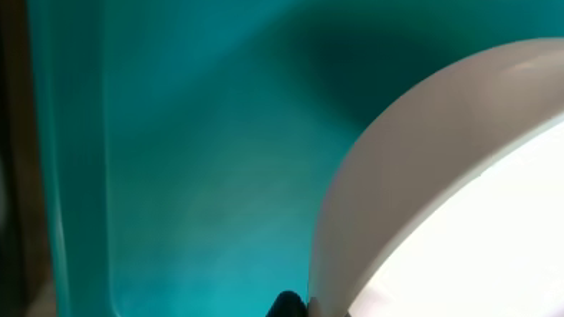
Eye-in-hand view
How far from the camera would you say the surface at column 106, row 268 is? Close to 18.7cm.
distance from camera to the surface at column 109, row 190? Somewhere near 17.2cm.
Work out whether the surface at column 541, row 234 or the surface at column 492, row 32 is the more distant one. Looks like the surface at column 492, row 32.
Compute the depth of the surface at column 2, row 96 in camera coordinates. Roughly 15.2cm.
